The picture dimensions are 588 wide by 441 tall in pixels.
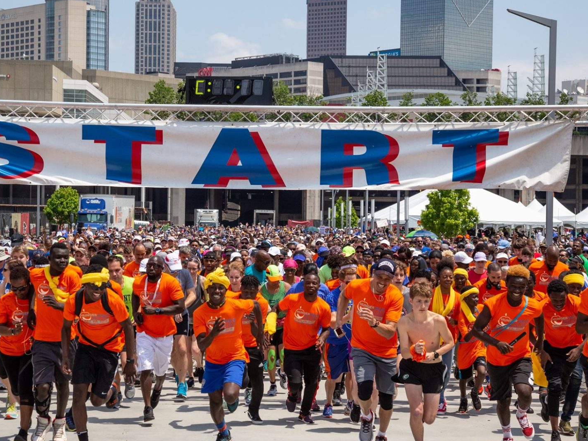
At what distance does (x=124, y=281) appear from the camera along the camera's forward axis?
11.1 meters

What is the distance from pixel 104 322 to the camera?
8.06m

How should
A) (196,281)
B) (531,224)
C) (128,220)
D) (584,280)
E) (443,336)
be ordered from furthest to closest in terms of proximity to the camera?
1. (128,220)
2. (531,224)
3. (196,281)
4. (584,280)
5. (443,336)

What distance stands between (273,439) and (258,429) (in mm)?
588

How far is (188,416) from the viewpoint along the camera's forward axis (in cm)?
1007

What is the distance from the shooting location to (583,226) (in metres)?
44.7

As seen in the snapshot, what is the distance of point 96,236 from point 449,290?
19976 mm

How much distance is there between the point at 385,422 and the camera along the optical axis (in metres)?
8.34

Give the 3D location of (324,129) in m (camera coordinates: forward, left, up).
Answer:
(13.44, -0.48, 1.43)

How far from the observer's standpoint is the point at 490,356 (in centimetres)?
876

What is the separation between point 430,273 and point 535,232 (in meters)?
36.9

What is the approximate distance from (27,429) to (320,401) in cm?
423

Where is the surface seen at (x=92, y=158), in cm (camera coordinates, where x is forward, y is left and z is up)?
(1313, 312, 96)

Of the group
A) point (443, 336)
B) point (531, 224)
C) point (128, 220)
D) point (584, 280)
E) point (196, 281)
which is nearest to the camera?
point (443, 336)

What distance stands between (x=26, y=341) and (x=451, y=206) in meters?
39.2

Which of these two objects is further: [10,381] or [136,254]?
[136,254]

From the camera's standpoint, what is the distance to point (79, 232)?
3588 centimetres

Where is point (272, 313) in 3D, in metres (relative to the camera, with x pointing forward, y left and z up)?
(9.79, 0.24, -1.06)

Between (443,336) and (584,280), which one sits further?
(584,280)

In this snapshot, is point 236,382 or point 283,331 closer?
point 236,382

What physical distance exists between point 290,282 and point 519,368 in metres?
4.59

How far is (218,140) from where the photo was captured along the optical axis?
1327 cm

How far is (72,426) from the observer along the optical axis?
354 inches
